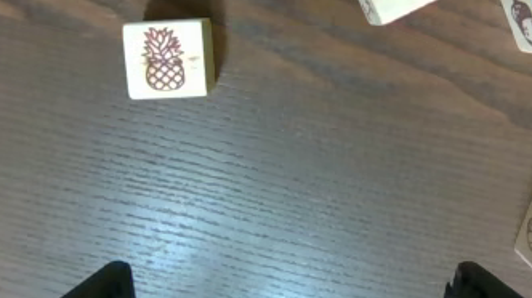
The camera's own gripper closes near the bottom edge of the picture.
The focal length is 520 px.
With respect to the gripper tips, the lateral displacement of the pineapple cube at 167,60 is 0.045 meters to the left.
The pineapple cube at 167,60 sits 0.199 meters from the camera.
